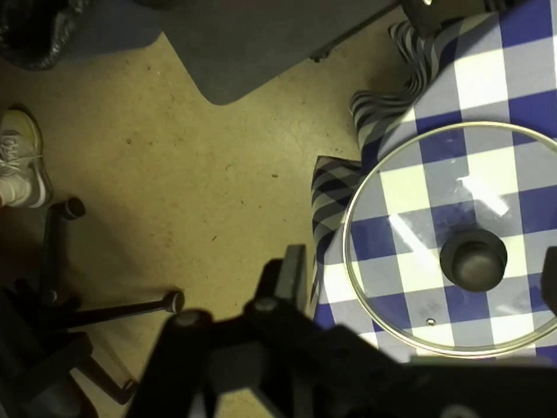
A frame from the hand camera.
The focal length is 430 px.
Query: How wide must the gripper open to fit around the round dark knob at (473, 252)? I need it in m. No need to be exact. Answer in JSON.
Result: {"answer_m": 0.06}
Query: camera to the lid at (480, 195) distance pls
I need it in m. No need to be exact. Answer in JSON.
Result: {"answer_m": 0.41}
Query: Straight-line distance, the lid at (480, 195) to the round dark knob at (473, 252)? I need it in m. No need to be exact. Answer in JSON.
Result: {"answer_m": 0.06}
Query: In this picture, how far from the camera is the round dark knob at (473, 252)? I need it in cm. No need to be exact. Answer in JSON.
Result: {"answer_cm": 38}
